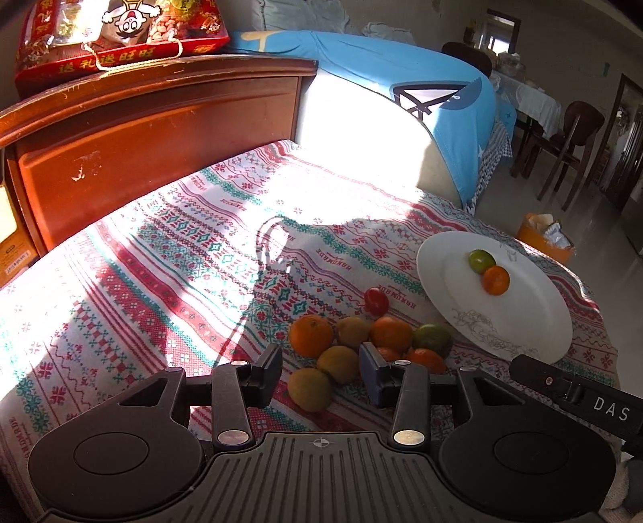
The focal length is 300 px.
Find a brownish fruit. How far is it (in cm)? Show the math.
Pixel: (340, 364)
Opposite edges: (324, 350), (357, 377)
Apparent size = sqrt((357 - 324)^2 + (377 - 350)^2) = 43 px
Real size ≈ 2.9 cm
Depth = focal length * real size / apparent size = 300 * 2.9 / 43 = 20.2 cm
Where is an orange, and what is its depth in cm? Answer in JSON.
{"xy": [495, 280], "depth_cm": 27.4}
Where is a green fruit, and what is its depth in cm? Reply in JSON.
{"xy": [481, 260], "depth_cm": 29.6}
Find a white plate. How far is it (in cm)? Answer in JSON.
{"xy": [522, 322], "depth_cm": 26.2}
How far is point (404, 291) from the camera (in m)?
0.279
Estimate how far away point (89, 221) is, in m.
0.255
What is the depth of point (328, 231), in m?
0.322
